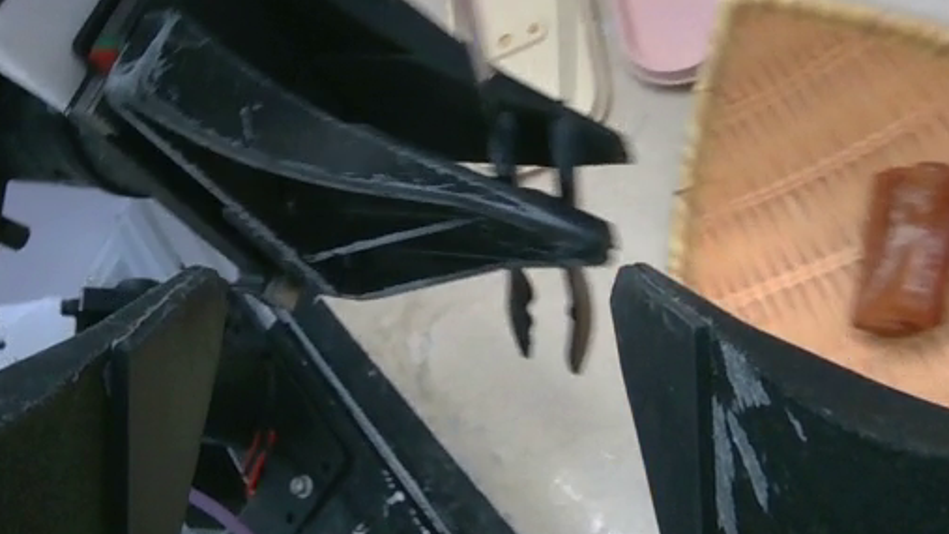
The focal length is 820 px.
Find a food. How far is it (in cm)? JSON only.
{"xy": [918, 192], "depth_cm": 33.1}
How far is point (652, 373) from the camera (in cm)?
12.6
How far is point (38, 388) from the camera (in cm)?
8.8
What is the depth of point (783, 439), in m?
0.081
